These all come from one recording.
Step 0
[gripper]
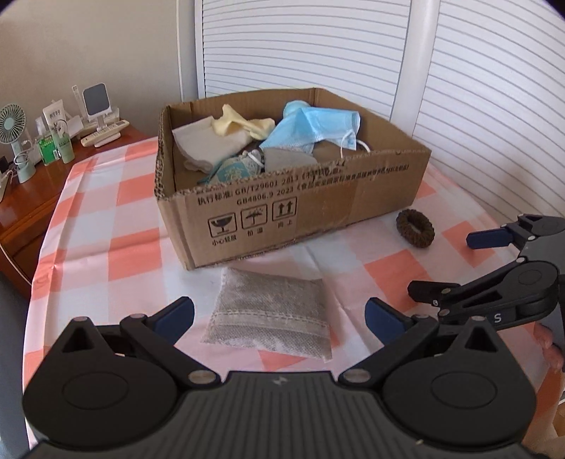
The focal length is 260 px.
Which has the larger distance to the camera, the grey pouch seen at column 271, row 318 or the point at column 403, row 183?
point at column 403, row 183
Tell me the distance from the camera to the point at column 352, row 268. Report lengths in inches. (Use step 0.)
8.7
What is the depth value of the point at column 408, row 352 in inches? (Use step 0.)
2.7
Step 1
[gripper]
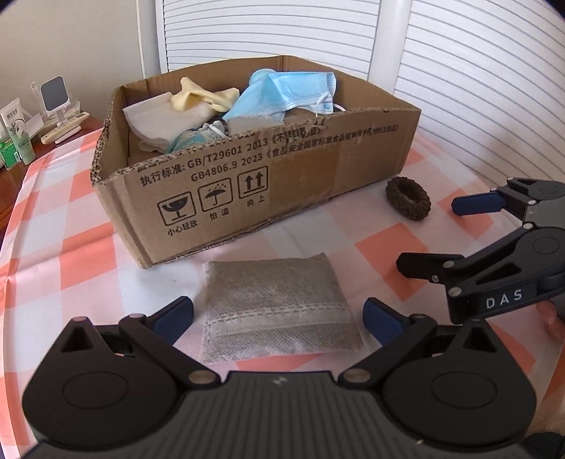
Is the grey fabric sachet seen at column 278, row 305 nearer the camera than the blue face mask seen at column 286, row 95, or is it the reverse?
grey fabric sachet
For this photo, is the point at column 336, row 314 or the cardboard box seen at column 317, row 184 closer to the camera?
point at column 336, row 314
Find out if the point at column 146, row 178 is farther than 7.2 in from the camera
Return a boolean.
False
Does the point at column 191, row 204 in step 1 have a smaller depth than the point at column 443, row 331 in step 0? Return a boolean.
False
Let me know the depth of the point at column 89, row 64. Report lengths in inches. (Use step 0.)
21.0
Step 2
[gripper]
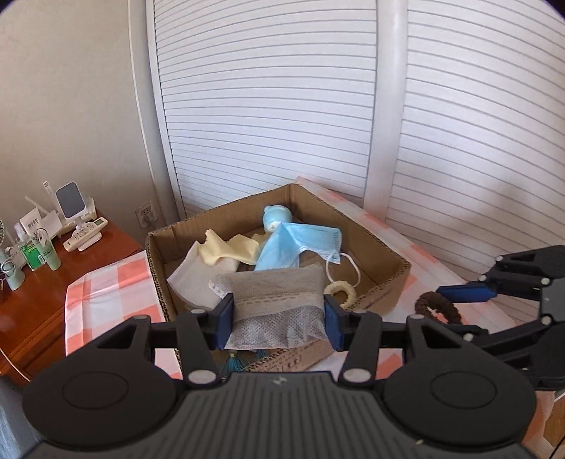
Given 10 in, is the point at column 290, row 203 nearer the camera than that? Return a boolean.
False
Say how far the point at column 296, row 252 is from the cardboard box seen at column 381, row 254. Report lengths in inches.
4.6
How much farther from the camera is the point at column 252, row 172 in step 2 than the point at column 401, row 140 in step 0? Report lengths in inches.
17.7
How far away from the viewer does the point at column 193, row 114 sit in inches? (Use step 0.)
13.5
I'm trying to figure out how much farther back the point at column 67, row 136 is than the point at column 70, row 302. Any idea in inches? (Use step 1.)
11.1
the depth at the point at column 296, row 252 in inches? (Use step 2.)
14.3
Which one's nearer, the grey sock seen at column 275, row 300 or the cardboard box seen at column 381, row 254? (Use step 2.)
grey sock
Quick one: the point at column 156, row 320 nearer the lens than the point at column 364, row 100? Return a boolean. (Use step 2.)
True
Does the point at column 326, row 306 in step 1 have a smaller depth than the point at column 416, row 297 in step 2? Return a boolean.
True
